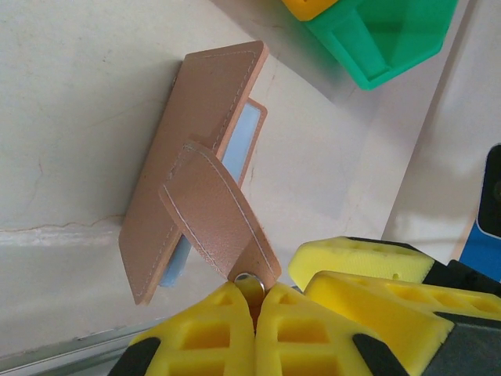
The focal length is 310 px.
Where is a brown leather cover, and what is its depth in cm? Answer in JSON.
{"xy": [202, 199], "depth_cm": 9.0}
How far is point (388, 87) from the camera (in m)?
0.40
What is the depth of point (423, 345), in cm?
7.9
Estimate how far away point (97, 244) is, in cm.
16.9
